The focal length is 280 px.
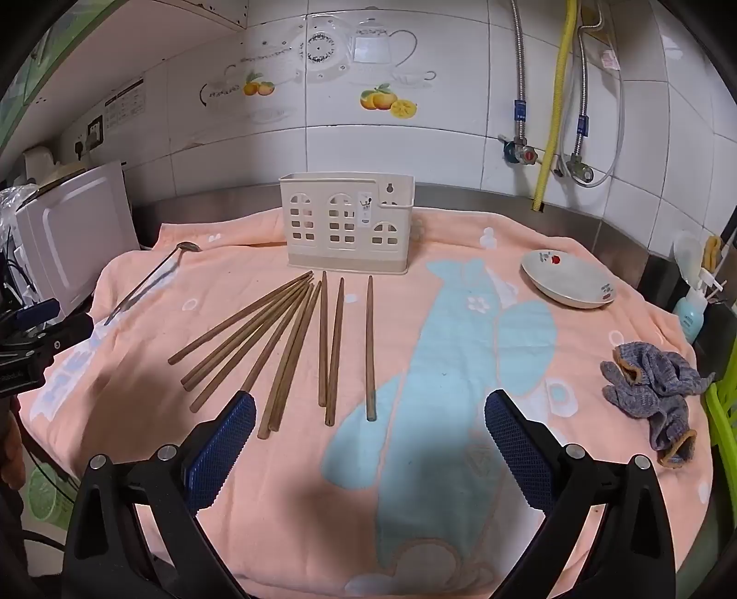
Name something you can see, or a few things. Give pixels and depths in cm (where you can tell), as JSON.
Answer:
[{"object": "peach towel", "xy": [452, 240], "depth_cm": 49.8}, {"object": "metal spoon", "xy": [190, 246], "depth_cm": 44.6}, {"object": "cream utensil holder", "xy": [347, 221], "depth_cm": 37.9}, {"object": "crumpled grey cloth", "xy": [654, 387]}, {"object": "small patterned dish", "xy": [569, 279], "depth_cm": 40.8}, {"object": "white appliance", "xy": [74, 231]}]

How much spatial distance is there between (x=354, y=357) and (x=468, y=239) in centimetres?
34.5

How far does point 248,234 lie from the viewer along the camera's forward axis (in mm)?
485

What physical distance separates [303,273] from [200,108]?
0.435 m

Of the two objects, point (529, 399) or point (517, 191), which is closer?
point (529, 399)

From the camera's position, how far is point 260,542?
13.2 cm

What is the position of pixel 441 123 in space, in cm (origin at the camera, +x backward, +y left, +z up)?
(-40.6, -12.9, 33.3)

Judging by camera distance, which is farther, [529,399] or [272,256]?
[272,256]

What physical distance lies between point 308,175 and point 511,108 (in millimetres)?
388

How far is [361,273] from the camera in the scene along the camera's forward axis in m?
0.422

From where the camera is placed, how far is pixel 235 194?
0.478 m

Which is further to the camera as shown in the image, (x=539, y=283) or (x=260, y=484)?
(x=539, y=283)

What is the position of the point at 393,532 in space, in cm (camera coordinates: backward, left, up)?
(-14.5, -1.7, -14.4)

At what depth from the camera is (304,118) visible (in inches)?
16.31

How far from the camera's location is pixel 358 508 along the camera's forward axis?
0.525 feet

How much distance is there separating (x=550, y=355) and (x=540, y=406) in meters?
0.079

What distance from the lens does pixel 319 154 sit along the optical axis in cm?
45.6

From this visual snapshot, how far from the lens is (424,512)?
156 millimetres
